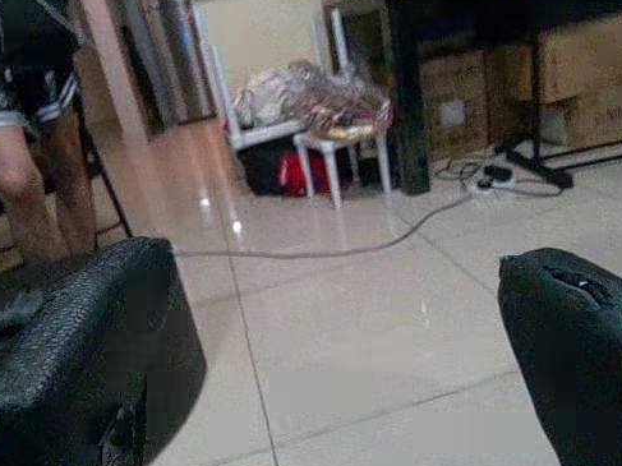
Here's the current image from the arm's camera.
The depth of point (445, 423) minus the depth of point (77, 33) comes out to -30.9 cm.
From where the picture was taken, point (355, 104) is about 166.8 cm away.
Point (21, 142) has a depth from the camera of 108.4 cm.
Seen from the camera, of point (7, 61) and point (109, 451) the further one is point (7, 61).
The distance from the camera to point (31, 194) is 109.1 cm.
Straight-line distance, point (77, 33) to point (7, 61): 17.5 cm.
